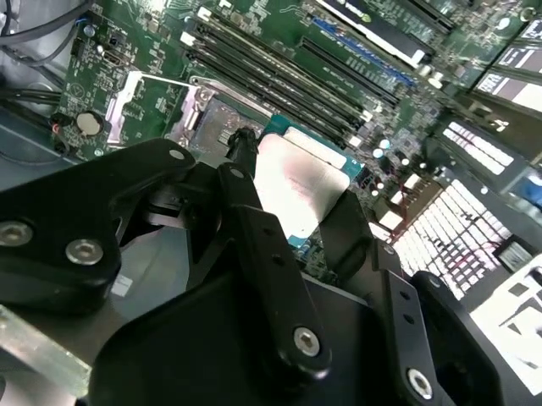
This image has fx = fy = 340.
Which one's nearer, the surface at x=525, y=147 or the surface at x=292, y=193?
The surface at x=292, y=193.
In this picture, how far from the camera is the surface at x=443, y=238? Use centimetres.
23.6 centimetres.
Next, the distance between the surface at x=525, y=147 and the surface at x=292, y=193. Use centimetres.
13.7 centimetres.
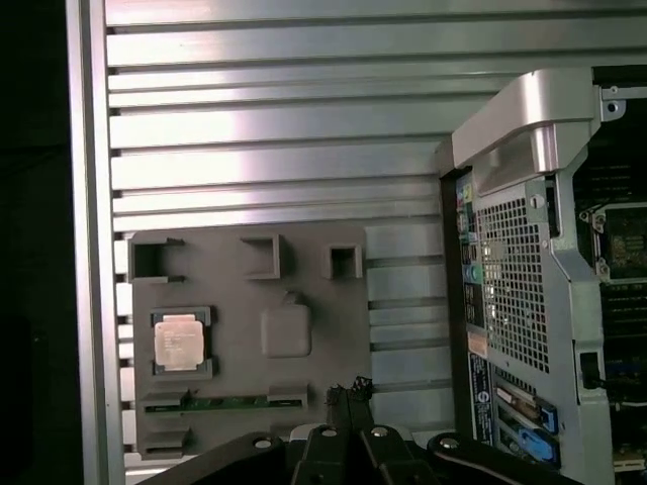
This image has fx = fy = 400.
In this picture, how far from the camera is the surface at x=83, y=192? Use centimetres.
37.7 centimetres.
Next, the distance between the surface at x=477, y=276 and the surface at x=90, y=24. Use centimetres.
43.3 centimetres.
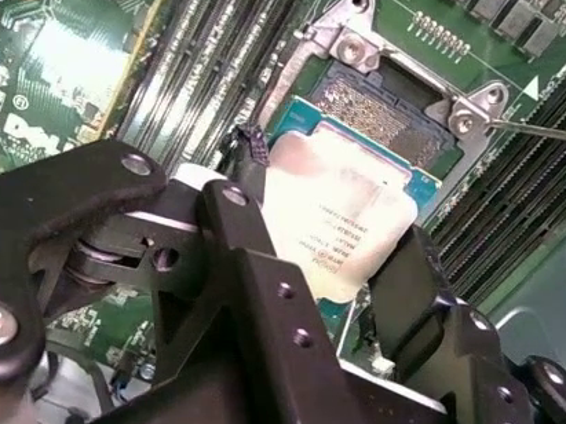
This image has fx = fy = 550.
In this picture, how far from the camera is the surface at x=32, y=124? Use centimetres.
19.7 centimetres.
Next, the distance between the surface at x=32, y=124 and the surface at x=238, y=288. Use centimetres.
14.4 centimetres.
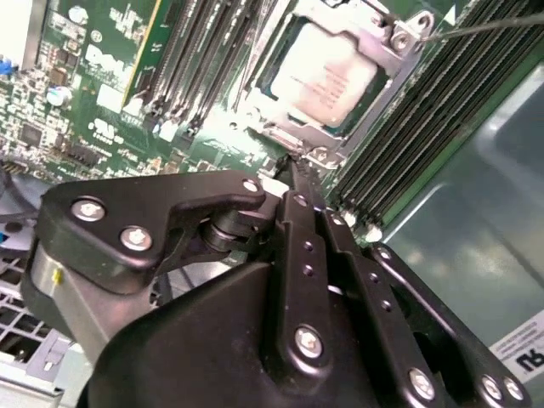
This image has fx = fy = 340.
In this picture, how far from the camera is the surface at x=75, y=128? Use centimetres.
19.7 centimetres.
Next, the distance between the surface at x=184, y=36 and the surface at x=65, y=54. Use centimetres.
6.5 centimetres.
